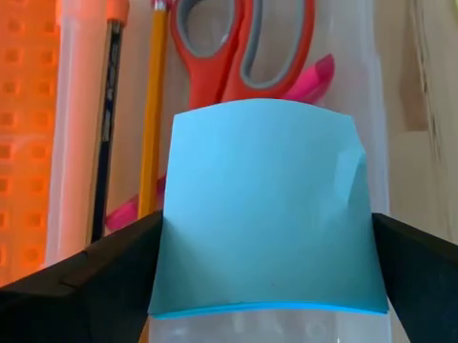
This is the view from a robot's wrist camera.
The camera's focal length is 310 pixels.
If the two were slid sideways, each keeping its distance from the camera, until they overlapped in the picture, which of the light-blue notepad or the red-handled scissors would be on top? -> the light-blue notepad
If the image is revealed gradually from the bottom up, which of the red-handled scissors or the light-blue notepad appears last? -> the red-handled scissors
